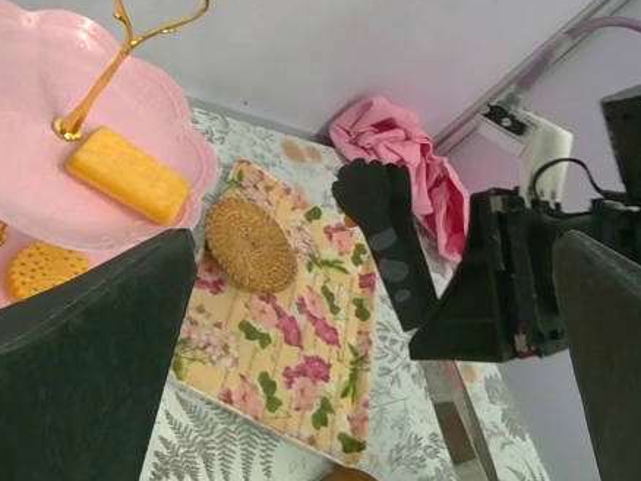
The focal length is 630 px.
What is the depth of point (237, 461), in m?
0.50
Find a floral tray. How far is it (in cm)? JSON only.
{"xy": [274, 347], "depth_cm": 59.5}
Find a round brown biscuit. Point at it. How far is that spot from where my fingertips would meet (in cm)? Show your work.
Where the fingertips would meet: at (374, 242), depth ≈ 14.9 cm
Round brown biscuit: at (245, 237), depth ≈ 64.0 cm
Forward = object depth - fingertip depth = 64.0 - 14.9 = 49.1 cm
Right of the fingertips ≈ -13.9 cm
Down from the fingertips ≈ 5.7 cm
Distance = √(forward² + right² + down²) = √(49.1² + (-13.9)² + 5.7²) = 51.3 cm
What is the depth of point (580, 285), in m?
0.13
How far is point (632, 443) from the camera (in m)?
0.10
